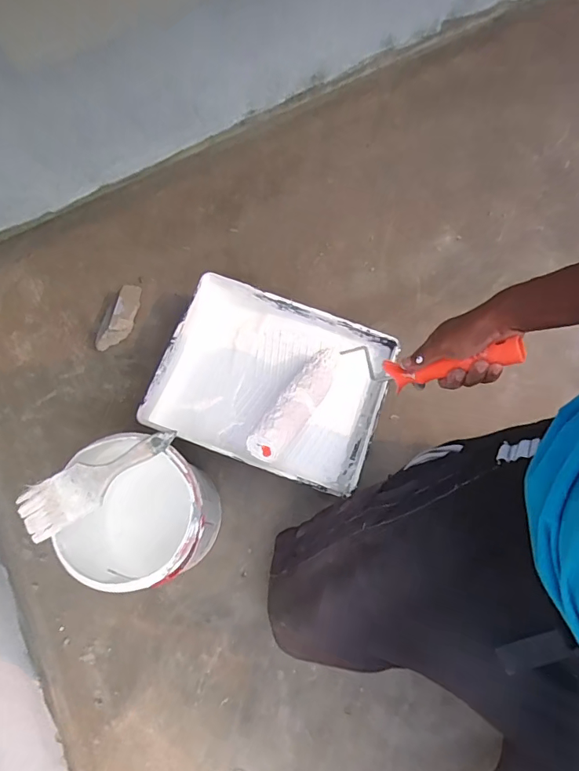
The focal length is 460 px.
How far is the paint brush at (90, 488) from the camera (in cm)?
54.6
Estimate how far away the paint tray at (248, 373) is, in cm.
73.5
